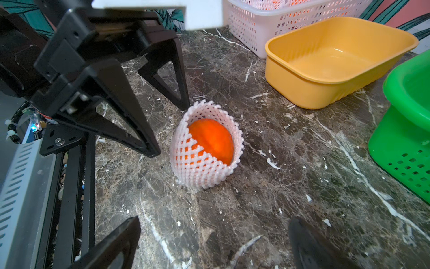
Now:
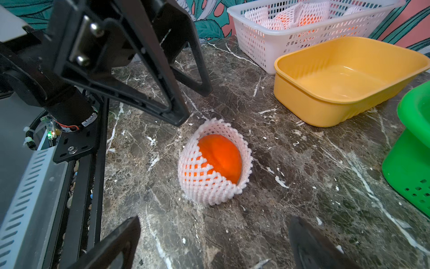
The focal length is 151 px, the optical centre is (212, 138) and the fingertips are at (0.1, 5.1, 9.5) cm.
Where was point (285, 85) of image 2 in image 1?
[276, 68]
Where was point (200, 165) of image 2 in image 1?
[191, 147]
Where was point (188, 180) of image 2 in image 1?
[179, 164]
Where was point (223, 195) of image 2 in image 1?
[215, 176]
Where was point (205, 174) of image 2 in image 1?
[195, 156]
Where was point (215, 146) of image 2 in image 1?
[206, 130]
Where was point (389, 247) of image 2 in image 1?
[371, 217]
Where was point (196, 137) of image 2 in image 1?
[186, 119]
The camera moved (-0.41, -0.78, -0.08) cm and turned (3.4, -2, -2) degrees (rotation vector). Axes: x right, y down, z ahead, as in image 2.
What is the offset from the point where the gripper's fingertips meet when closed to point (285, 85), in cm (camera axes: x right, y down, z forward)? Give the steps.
In image 1: (276, 68)
Lens distortion: small
Corrected for the turn = (276, 68) rotated by (-3.4, 2, 2) degrees = (283, 80)
Shift in y = 80 - 85 = -5 px, too small to triangulate
Estimated depth: about 27.9 cm
Right of the camera: about 13.5 cm
Down from the camera: about -9.0 cm
Offset = (right, down, depth) - fingertips = (13.5, -9.0, 27.9) - (0.1, 5.1, 9.5) = (13.4, -14.1, 18.4) cm
Between the fingers? no
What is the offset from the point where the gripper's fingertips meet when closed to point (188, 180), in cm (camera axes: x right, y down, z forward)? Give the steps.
In image 1: (179, 164)
Lens distortion: small
Corrected for the turn = (179, 164) rotated by (-3.4, 2, 2) degrees = (183, 172)
Shift in y = 172 - 180 = -8 px, too small to triangulate
Estimated depth: about 16.3 cm
Right of the camera: about -2.7 cm
Down from the camera: about 4.3 cm
Offset = (right, down, depth) - fingertips = (-2.7, 4.3, 16.3) - (0.1, 5.1, 9.5) = (-2.8, -0.8, 6.8) cm
Between the fingers? no
